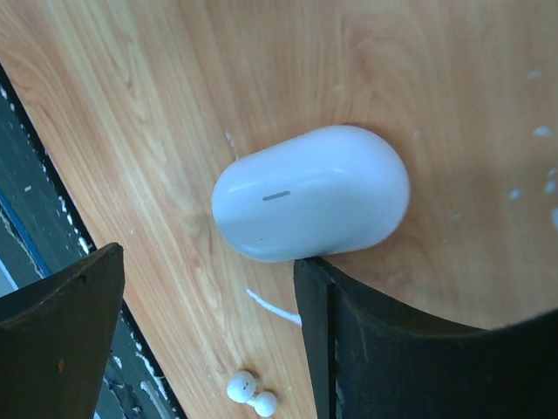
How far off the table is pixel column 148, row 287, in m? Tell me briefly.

Its height is 0.000 m.

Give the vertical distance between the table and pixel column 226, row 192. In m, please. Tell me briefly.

Its height is 0.021 m.

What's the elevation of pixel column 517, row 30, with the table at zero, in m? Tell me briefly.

Its height is 0.000 m.

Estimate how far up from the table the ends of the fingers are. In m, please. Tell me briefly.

The tips are 0.019 m up.

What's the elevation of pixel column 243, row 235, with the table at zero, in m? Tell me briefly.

It's 0.024 m up.

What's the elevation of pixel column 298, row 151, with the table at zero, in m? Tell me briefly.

It's 0.016 m up.

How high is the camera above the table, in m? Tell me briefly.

It's 0.119 m up.

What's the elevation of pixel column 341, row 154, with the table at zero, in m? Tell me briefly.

It's 0.017 m up.

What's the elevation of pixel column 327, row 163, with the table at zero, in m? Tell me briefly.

Its height is 0.020 m.

